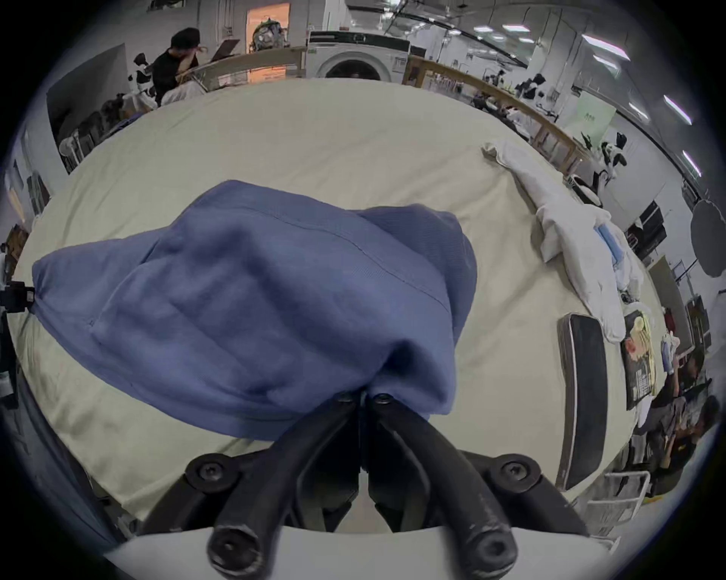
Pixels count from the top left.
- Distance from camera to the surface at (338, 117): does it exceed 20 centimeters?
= Yes.
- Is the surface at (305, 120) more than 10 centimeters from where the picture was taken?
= Yes.
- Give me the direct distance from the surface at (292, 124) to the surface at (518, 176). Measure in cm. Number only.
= 34.7
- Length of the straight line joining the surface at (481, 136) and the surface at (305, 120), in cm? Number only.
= 36.1
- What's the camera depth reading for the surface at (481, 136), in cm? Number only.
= 33.9
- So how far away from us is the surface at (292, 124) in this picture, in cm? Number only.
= 24.4
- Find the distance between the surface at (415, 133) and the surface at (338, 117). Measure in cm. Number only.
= 12.4
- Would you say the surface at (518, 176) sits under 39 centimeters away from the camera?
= Yes.
